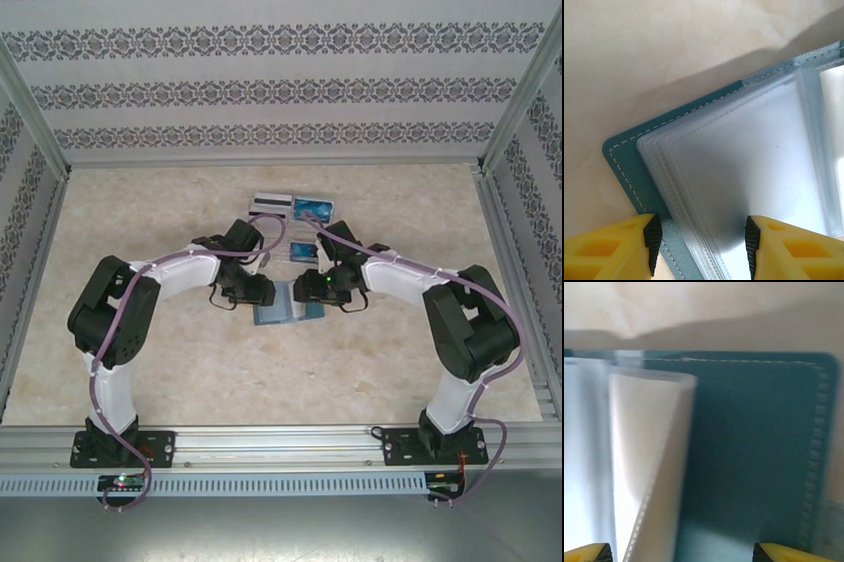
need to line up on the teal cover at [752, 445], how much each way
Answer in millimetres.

right: 20 millimetres, then up: 31 millimetres

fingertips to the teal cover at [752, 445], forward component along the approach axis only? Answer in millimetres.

13 millimetres

